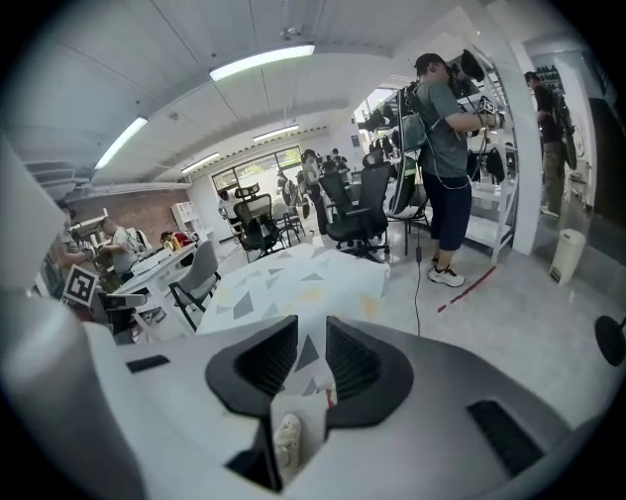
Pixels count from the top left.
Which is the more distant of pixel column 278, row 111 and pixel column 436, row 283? pixel column 278, row 111
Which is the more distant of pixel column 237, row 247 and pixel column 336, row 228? pixel column 237, row 247
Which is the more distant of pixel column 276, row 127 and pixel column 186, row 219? pixel column 186, row 219
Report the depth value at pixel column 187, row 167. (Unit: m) 2.91
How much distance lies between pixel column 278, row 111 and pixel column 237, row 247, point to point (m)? 3.57
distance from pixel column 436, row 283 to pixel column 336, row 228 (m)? 1.06
